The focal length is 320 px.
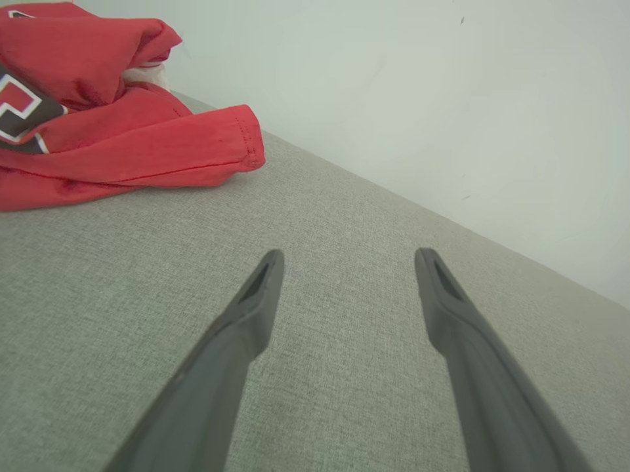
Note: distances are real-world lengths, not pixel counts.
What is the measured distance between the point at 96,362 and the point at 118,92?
19.3cm

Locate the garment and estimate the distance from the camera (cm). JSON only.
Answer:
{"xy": [57, 118], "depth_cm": 21.8}

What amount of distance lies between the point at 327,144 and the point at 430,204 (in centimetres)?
24.4

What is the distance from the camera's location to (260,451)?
16.0 centimetres

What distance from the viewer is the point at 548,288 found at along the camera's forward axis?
411 mm

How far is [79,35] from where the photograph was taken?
0.22 m

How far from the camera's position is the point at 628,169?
0.55 metres

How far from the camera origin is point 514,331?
29.3 centimetres

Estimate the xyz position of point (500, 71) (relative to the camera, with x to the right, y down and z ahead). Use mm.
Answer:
(317, -283, 522)

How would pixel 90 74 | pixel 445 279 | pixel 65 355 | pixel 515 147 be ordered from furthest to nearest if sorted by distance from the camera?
pixel 515 147 > pixel 90 74 > pixel 65 355 > pixel 445 279

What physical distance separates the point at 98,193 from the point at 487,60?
59.0 centimetres

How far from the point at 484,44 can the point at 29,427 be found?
2.236 feet

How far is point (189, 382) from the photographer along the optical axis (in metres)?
0.06

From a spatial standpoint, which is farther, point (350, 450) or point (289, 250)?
point (289, 250)

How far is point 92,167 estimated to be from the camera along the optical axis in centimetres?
23.1

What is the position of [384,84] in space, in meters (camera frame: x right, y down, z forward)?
(0.125, -0.270, 0.569)

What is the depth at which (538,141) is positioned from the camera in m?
0.56
